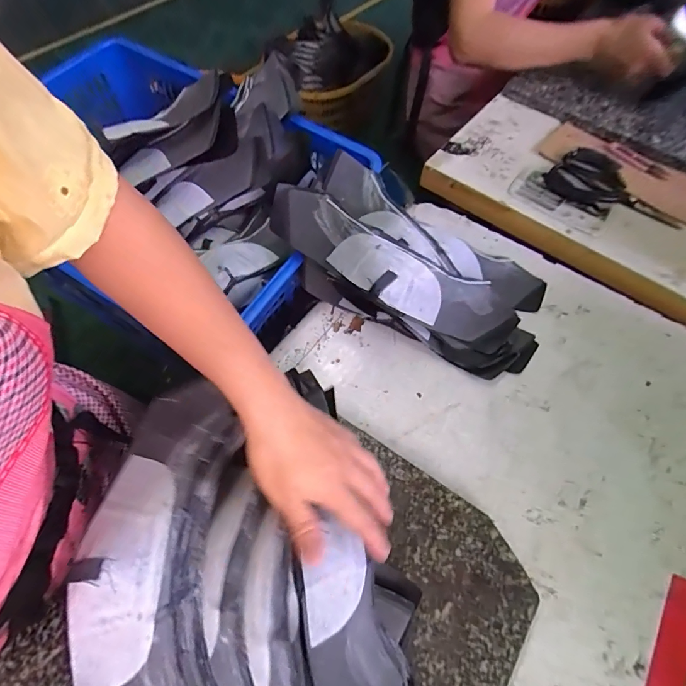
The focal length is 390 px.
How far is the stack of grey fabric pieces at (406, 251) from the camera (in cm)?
52.2
